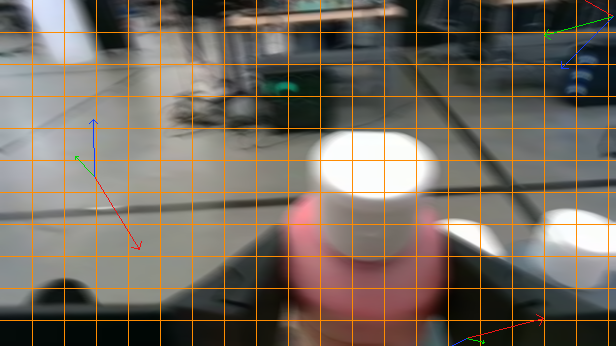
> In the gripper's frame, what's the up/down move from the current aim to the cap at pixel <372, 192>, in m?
up 0.03 m
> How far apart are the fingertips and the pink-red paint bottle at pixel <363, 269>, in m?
0.03 m
